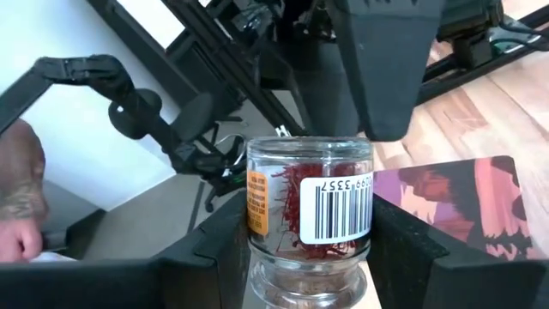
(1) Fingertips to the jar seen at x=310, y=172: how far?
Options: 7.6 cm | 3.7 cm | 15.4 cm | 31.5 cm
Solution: 3.7 cm
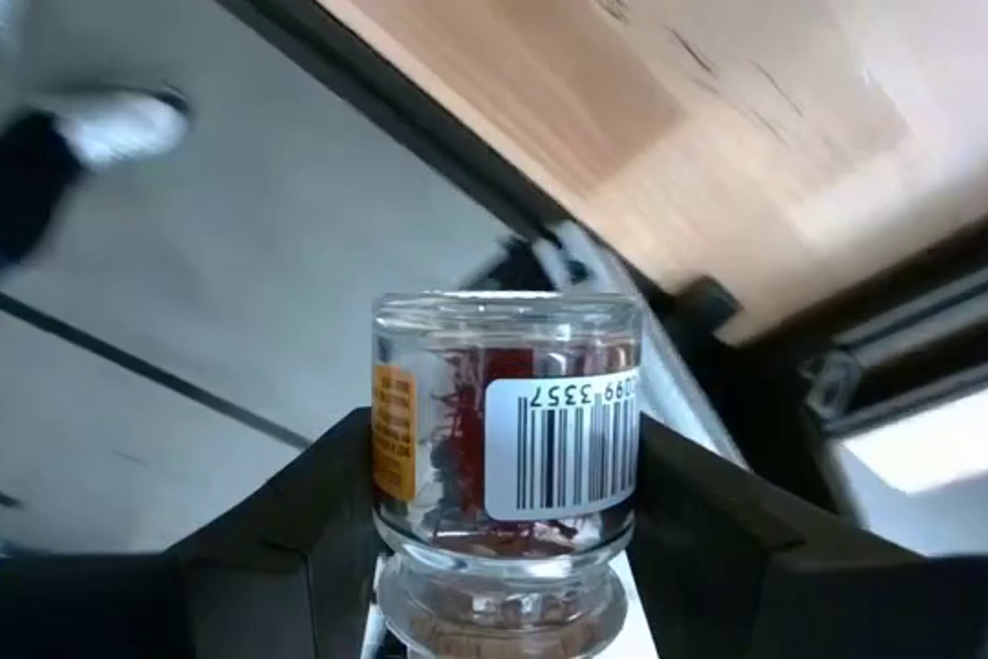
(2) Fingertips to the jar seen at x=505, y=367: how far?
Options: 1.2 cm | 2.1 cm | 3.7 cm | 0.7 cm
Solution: 3.7 cm
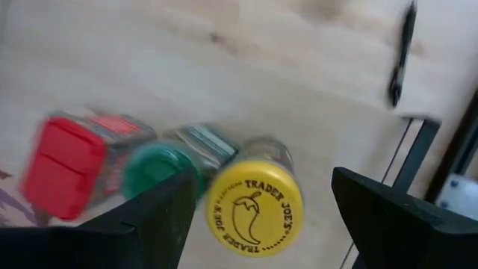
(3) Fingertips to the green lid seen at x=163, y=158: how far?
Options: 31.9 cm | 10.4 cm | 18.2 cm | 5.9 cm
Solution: 5.9 cm
